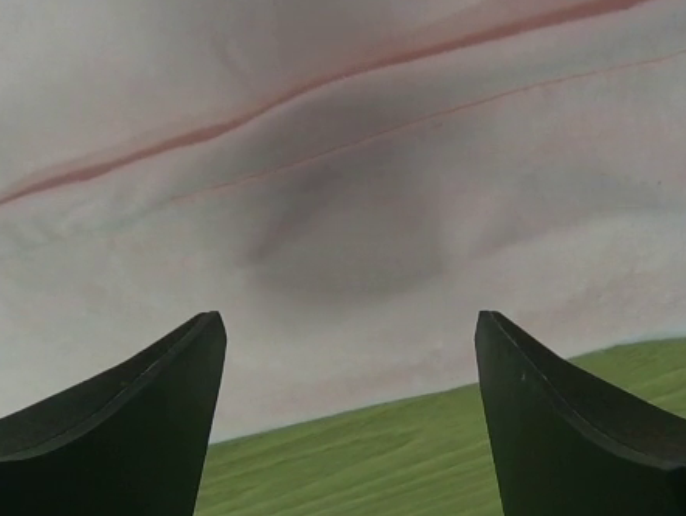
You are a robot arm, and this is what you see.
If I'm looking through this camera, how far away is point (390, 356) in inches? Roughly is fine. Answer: ~8 inches
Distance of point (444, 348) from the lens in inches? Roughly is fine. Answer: ~8 inches
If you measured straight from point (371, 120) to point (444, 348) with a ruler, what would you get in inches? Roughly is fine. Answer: ~3 inches
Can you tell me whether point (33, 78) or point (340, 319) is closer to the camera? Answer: point (33, 78)
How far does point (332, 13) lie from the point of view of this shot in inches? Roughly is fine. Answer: ~5 inches
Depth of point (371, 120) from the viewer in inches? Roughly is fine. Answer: ~6 inches
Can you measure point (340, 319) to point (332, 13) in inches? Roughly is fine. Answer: ~4 inches
